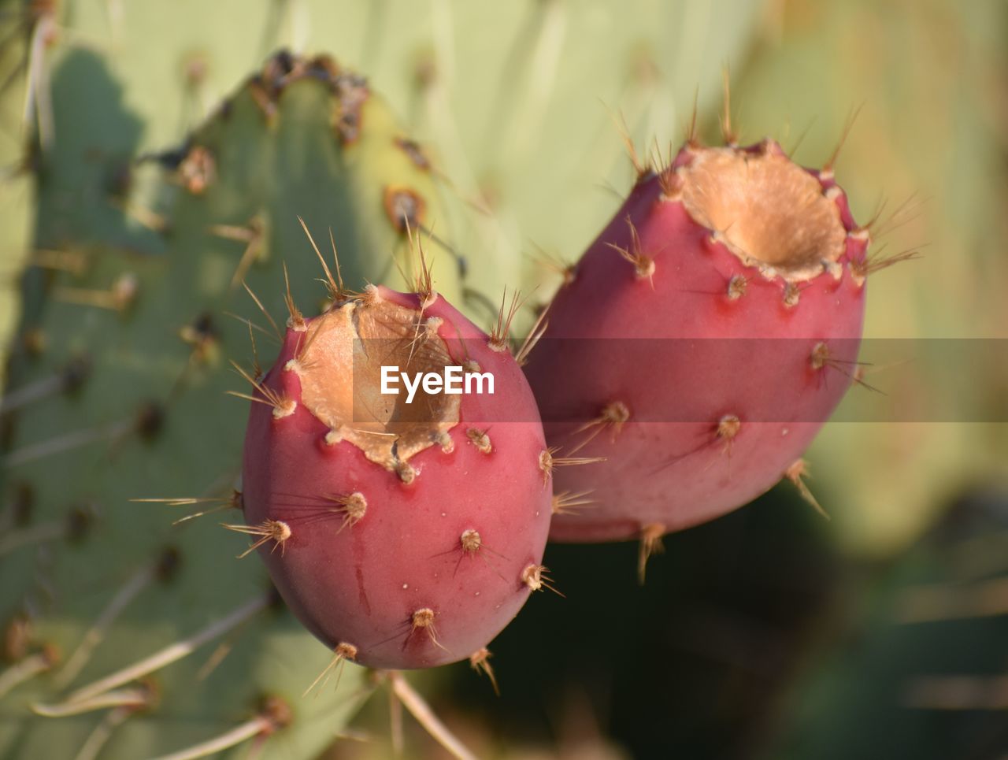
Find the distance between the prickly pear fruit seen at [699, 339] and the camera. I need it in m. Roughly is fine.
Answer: 0.22
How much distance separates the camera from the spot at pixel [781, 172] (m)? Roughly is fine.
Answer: 0.23
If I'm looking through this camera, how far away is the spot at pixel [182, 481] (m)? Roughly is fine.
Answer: 0.28
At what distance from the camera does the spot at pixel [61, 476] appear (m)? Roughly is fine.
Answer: 0.31
